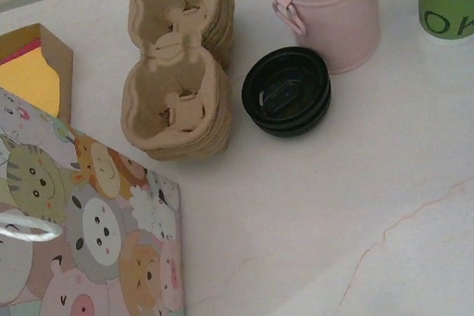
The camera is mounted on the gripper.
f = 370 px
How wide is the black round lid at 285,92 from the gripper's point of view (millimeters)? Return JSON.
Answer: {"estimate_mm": 88}
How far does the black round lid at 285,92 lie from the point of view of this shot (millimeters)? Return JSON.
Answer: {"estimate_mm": 380}
